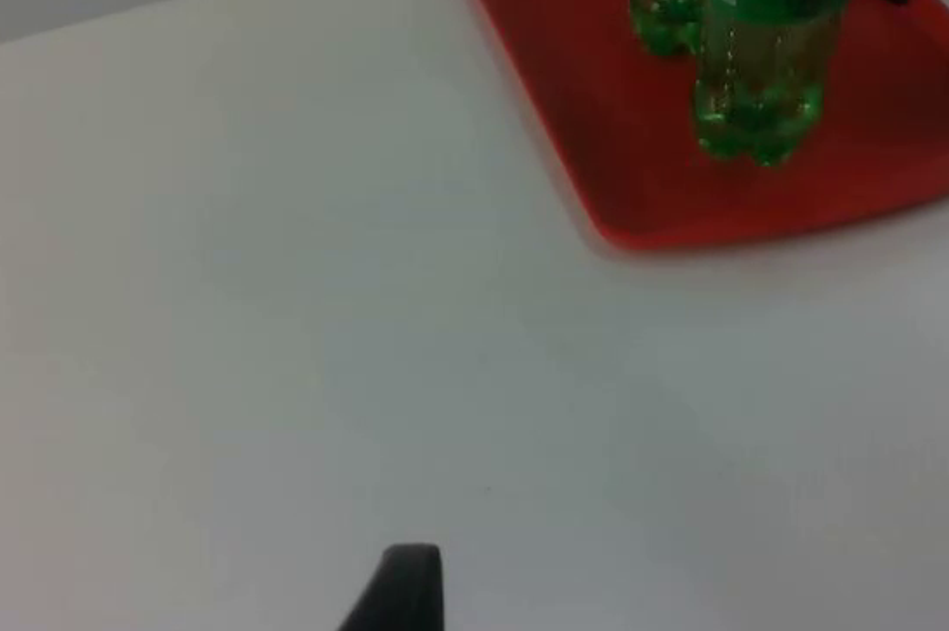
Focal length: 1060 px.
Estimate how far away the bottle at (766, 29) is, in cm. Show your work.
Physical size ≈ 6.3 cm
Opposite edges: (703, 18), (835, 41)
Size in pixels = √((835 − 703)² + (41 − 18)²) = 134 px
Depth = focal length × physical size / size in pixels = 1060 × 6.3 / 134 = 49.8 cm
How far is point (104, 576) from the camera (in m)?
0.446
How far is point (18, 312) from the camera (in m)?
0.547
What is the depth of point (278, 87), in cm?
65.8
